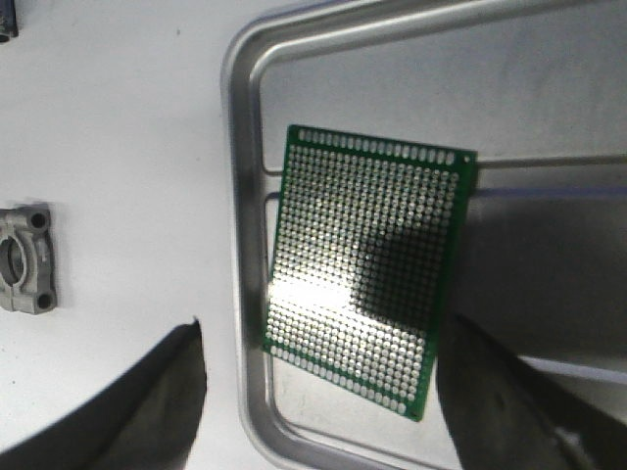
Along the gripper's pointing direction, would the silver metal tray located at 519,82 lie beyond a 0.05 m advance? no
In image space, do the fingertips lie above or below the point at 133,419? above
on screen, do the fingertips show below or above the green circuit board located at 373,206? below
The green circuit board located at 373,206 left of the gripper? no
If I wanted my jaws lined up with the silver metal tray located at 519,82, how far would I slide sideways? right 0.048 m
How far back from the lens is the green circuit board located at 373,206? 0.143 m
